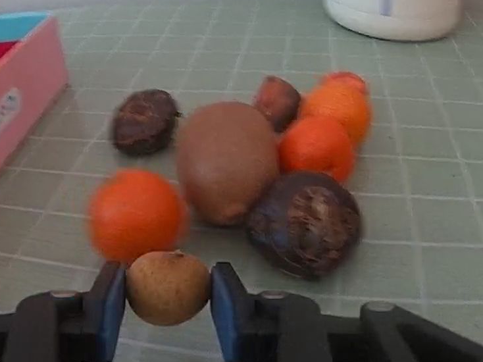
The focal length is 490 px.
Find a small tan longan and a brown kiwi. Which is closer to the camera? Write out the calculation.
Small tan longan: pixel (168, 288), depth ≈ 11.8 cm
Brown kiwi: pixel (228, 160), depth ≈ 20.9 cm
Comparison: 11.8 < 20.9
Answer: small tan longan
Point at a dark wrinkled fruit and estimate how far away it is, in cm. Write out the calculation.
Location: (305, 222)
Edge pixels: (271, 265), (341, 185)
Size in pixels = √((341 - 271)² + (265 - 185)²) = 106 px
Physical size ≈ 4.3 cm
Depth = focal length · physical size / size in pixels = 490 · 4.3 / 106 = 19.9 cm
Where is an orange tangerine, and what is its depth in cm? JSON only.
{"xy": [137, 214], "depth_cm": 18.2}
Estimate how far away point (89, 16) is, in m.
0.50
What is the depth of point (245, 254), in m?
0.21
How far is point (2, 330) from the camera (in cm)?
8.4
